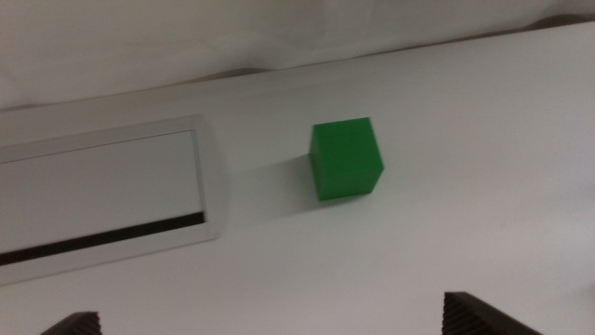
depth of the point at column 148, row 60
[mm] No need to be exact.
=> 374 mm.
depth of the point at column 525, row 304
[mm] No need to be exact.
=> 329 mm.
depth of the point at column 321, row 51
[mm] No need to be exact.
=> 411 mm.
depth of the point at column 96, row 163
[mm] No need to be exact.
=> 390 mm.
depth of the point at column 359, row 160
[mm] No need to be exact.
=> 340 mm.
